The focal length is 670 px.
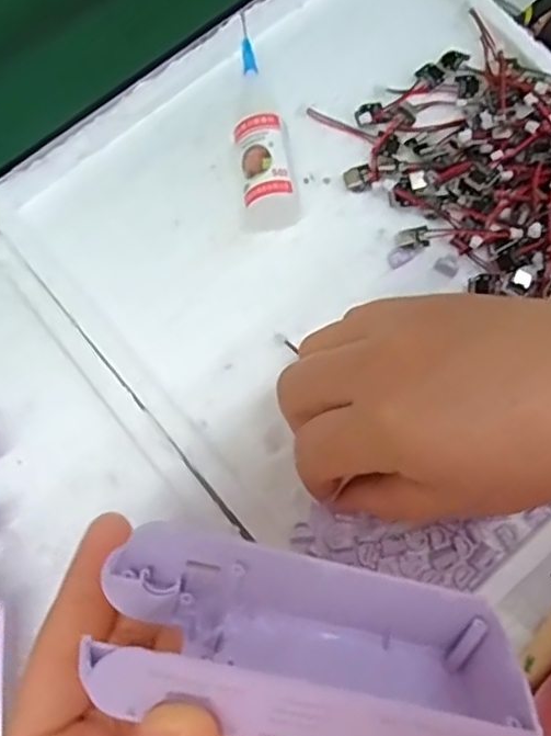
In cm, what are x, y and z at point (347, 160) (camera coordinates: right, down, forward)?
(3.4, -9.6, 31.5)

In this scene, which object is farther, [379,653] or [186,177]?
[186,177]

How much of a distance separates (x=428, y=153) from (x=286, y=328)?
105 mm

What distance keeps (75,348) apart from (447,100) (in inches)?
8.24

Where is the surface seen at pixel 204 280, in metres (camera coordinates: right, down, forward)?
(-0.032, -0.040, 0.303)

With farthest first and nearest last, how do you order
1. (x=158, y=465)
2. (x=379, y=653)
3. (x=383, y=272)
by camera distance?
(x=383, y=272)
(x=158, y=465)
(x=379, y=653)

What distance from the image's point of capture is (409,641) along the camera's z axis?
7.67 inches

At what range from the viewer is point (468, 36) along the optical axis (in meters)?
0.33

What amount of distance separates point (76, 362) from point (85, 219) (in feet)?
0.22

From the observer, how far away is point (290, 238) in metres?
0.31

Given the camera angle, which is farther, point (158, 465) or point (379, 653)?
point (158, 465)

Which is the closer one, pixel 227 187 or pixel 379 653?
pixel 379 653

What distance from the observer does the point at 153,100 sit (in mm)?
318

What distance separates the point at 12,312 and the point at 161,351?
0.223 feet

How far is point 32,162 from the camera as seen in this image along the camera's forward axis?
0.31m

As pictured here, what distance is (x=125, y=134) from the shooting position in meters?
0.31

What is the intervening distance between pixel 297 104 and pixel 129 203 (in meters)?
0.09

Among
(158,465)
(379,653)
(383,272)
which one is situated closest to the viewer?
(379,653)

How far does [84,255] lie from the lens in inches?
11.77

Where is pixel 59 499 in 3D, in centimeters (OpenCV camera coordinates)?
(-8.9, 5.4, 27.4)

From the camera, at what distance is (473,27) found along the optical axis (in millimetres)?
331

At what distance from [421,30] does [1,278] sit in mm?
232

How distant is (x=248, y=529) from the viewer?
10.55 inches
